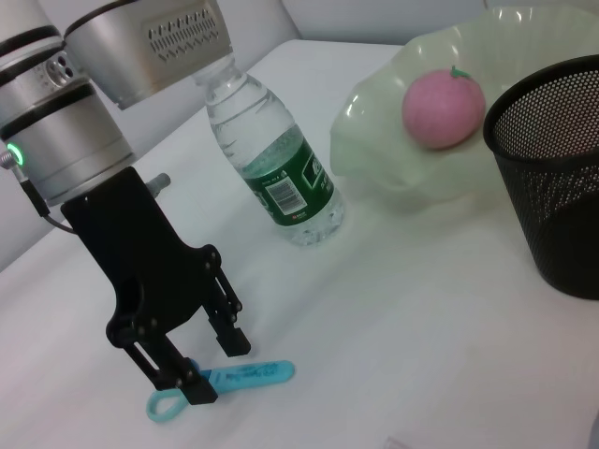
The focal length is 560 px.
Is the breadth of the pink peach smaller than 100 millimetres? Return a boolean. true
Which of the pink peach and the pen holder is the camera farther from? the pink peach
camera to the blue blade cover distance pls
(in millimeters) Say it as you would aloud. three hundred ninety-one millimetres
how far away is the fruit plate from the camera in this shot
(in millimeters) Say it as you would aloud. four hundred seventy-seven millimetres
